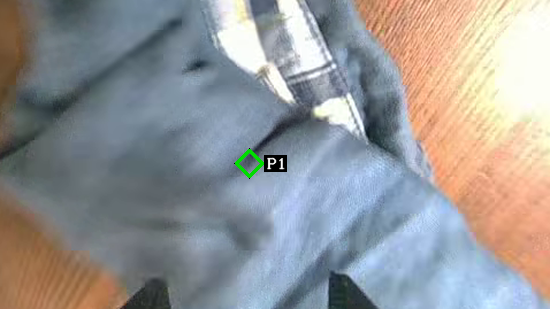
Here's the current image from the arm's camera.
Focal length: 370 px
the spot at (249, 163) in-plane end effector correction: right by 0.2 inches and up by 0.9 inches
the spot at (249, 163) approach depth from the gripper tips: 1.3 inches
